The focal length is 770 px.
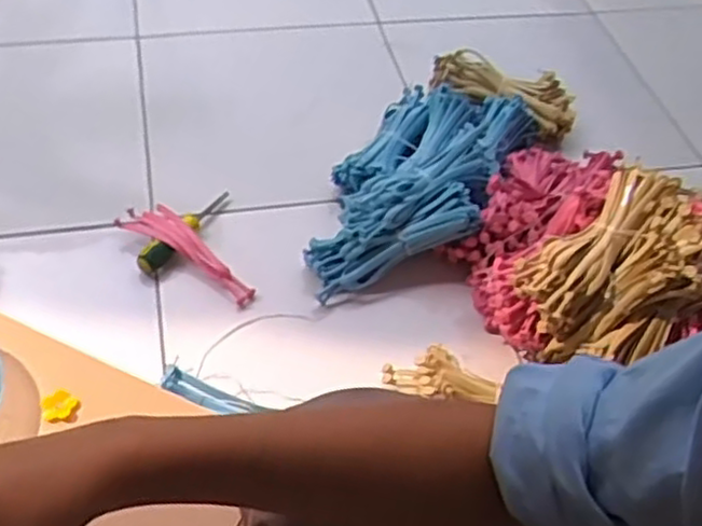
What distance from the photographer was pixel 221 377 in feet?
2.65

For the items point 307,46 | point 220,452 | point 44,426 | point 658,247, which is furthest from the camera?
point 307,46

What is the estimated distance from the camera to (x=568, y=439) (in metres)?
0.33

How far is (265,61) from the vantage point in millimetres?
1231

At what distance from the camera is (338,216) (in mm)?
924

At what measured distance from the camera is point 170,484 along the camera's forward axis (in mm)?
316

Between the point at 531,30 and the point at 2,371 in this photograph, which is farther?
the point at 531,30

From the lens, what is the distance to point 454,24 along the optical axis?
1234 mm

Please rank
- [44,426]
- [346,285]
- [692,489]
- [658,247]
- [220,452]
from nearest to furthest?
[692,489] → [220,452] → [44,426] → [658,247] → [346,285]

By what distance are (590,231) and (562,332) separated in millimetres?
108

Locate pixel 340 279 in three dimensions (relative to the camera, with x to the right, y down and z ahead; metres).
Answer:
(-0.012, 0.019, 0.878)

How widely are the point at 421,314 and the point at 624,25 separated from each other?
2.240 ft

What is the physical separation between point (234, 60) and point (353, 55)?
0.641ft

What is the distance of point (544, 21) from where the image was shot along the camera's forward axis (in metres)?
1.26

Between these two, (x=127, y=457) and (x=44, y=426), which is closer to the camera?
(x=127, y=457)

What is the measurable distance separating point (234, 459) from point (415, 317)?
61.1 centimetres

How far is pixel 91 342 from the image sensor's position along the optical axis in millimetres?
821

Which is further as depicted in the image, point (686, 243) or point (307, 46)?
point (307, 46)

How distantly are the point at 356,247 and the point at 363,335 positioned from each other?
0.11 meters

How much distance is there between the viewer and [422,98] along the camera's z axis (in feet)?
3.35

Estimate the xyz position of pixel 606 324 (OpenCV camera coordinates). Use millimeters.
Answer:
(256, 62, 774)

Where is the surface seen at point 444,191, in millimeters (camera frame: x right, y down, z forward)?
(108, -83, 888)

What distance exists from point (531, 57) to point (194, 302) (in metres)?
0.75
